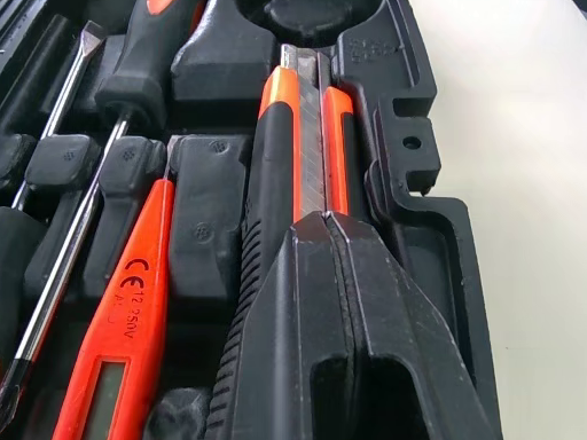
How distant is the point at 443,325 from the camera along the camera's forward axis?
6.4 cm

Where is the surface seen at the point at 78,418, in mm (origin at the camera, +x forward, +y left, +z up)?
(92, 44, -40)

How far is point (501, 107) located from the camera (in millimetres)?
165

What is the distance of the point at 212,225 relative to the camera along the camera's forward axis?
11.6 centimetres

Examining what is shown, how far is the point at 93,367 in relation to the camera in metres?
0.098

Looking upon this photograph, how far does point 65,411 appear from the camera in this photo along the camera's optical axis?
0.304ft

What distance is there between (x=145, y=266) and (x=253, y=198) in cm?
3.1

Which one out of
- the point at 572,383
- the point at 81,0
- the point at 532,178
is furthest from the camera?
the point at 81,0

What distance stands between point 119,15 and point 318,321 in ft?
0.598

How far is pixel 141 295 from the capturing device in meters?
0.107

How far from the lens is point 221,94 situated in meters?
0.151

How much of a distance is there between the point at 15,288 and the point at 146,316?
0.037 meters

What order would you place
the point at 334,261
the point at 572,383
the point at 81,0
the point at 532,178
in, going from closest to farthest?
the point at 334,261 → the point at 572,383 → the point at 532,178 → the point at 81,0

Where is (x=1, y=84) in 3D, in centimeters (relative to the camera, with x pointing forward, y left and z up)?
(14.8, 9.8, 4.6)

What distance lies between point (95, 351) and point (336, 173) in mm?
72

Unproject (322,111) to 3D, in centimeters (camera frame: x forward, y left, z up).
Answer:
(13.6, -0.9, 3.3)

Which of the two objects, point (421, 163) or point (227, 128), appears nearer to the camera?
point (421, 163)

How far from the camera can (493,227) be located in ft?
0.450

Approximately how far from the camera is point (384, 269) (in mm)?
69

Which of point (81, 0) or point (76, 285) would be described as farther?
point (81, 0)

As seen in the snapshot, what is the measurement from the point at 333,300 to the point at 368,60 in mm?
108

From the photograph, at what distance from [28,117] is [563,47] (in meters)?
0.205

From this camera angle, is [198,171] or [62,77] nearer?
[198,171]
